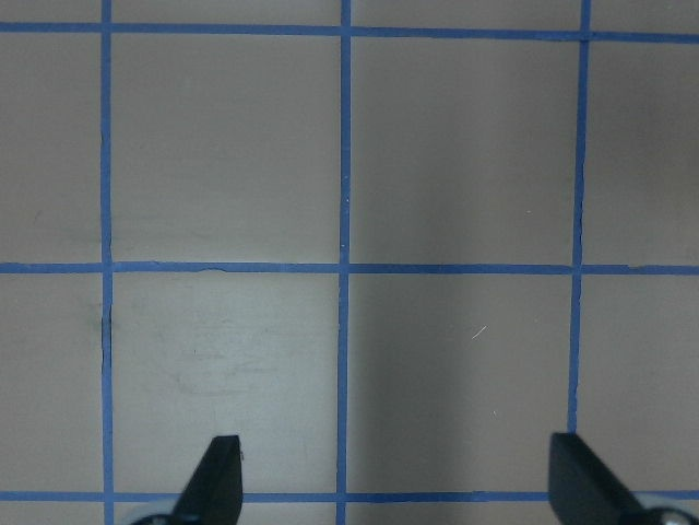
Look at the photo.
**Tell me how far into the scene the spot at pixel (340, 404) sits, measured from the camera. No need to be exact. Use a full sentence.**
Seen from the camera, the spot at pixel (340, 404) lies at a depth of 21 inches.

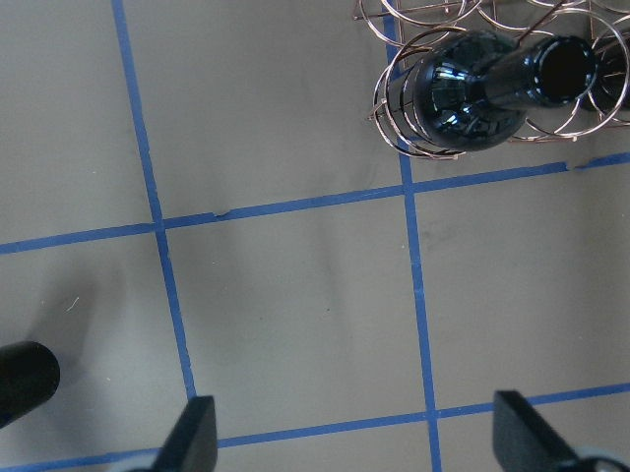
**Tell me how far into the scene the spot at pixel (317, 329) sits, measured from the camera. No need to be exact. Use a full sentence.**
Seen from the camera, the spot at pixel (317, 329) lies at a depth of 18 inches.

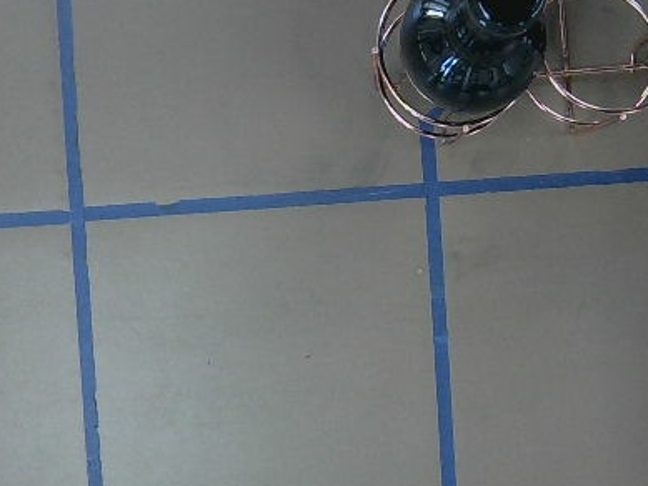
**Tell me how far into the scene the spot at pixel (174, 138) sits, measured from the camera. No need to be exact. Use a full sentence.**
Seen from the camera, the spot at pixel (174, 138) lies at a depth of 21 inches.

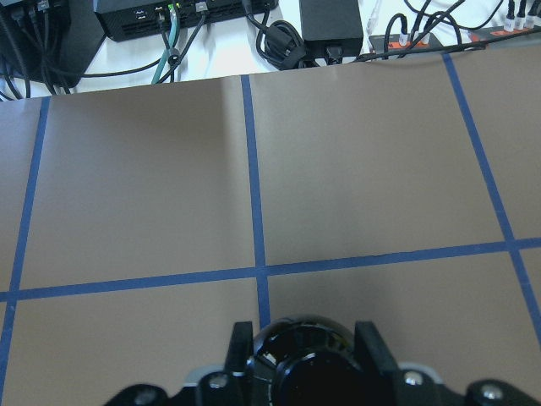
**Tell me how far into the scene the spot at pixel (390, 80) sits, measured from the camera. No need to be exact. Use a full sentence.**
Seen from the camera, the spot at pixel (390, 80) lies at a depth of 18 inches.

